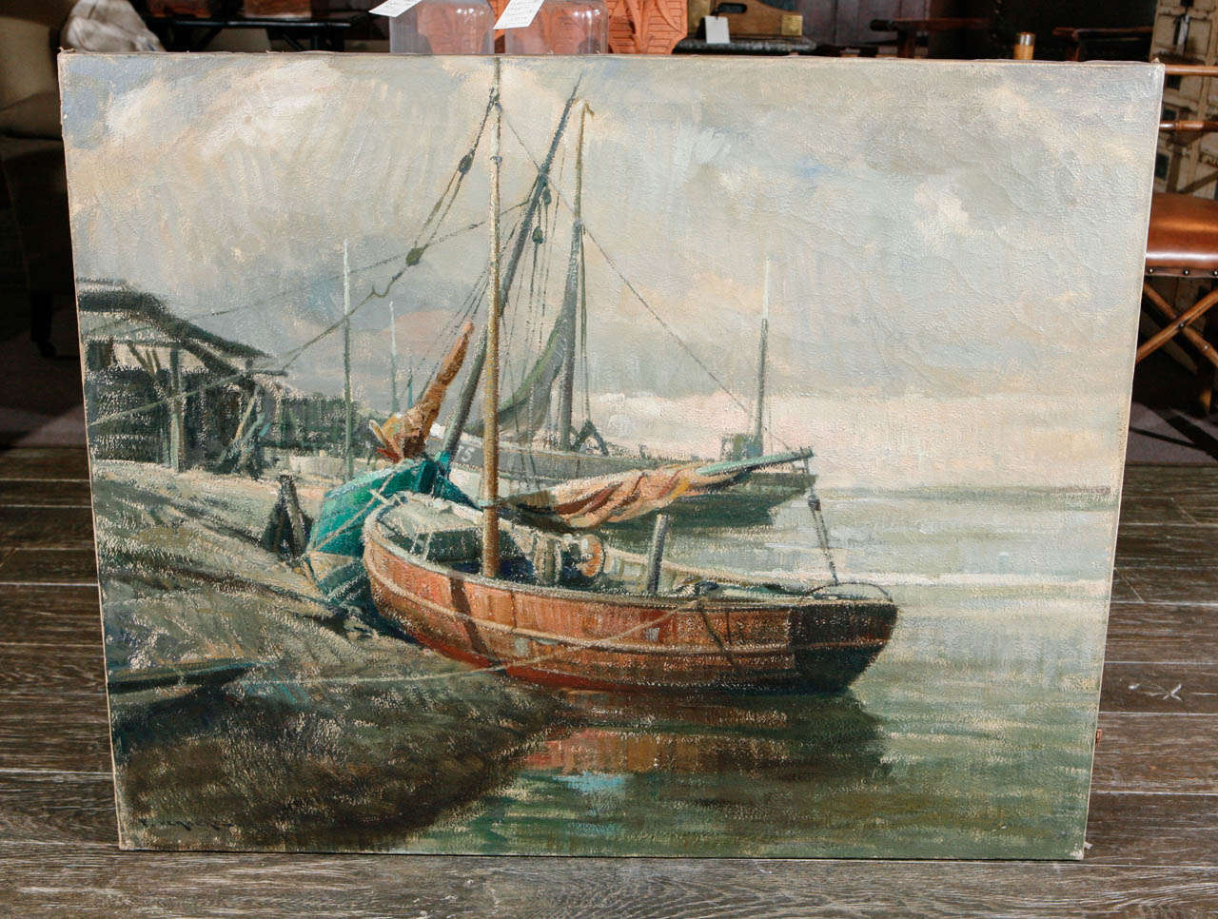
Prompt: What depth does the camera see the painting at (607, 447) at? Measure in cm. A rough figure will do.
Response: The depth is 138 centimetres.

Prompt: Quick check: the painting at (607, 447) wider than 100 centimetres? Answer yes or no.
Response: No.

